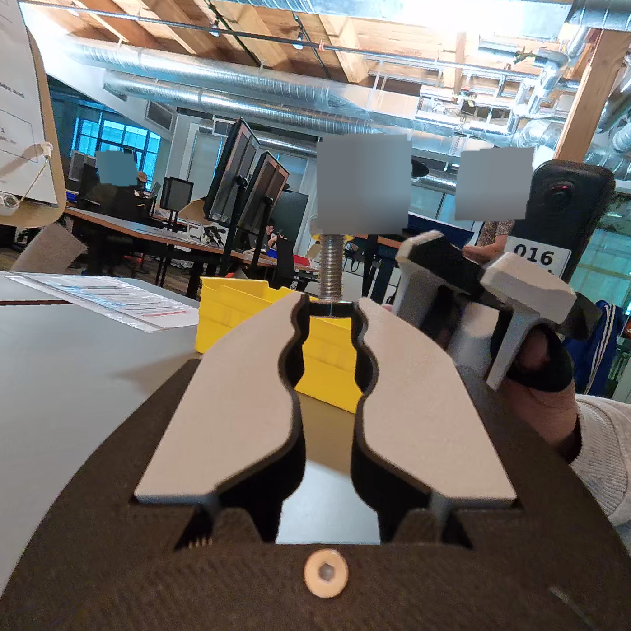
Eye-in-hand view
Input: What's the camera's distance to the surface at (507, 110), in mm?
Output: The depth is 4092 mm.
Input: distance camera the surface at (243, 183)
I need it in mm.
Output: I'd estimate 1243 mm.
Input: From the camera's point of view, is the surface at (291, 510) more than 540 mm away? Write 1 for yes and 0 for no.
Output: 0
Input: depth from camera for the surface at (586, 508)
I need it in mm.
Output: Its depth is about 59 mm.
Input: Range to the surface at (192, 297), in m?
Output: Its depth is about 3.431 m.
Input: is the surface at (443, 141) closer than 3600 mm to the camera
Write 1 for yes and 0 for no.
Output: 0
